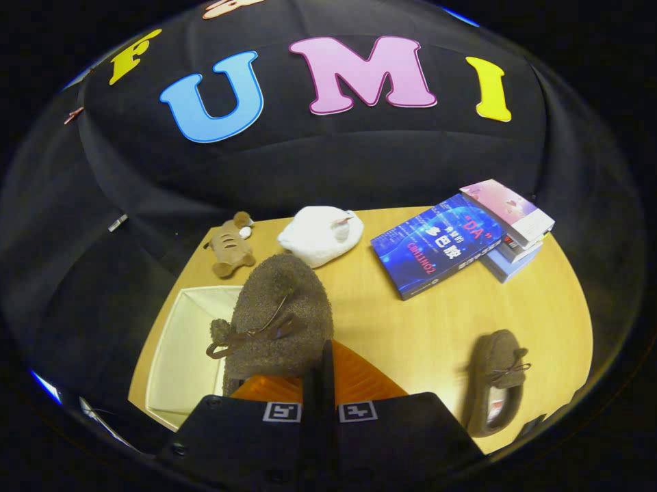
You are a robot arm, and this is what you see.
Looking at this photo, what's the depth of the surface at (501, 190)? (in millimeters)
Approximately 479 mm.
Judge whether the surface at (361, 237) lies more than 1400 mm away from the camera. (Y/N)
N
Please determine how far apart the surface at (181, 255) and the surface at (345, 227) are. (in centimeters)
Best guess: 89.5 cm.
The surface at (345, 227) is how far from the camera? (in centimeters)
Looks like 46.8 cm.
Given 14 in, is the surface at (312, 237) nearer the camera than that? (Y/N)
N
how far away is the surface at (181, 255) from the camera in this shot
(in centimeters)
About 93.4 cm.
